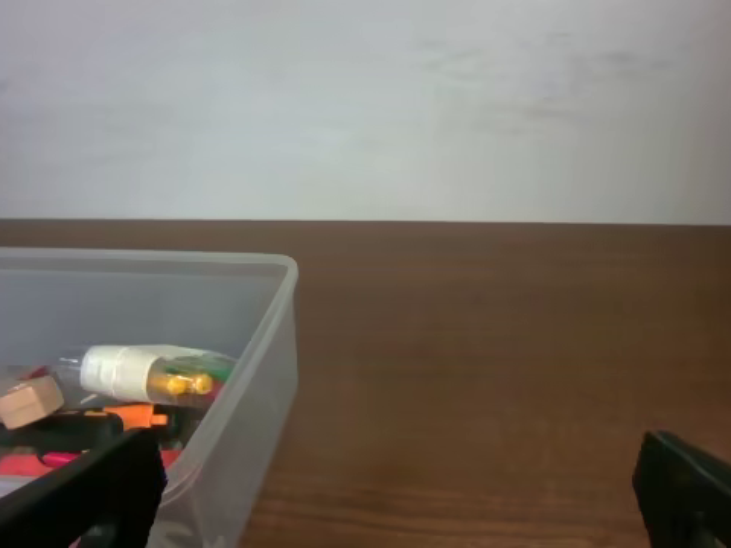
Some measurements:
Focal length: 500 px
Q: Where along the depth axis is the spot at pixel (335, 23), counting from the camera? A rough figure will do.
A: 53 cm
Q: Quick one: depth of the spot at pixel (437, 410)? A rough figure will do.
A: 34 cm
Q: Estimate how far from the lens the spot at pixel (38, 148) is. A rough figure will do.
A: 65 cm
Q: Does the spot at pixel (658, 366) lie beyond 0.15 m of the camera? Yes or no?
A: yes
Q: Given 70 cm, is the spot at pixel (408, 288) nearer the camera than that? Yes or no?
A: yes
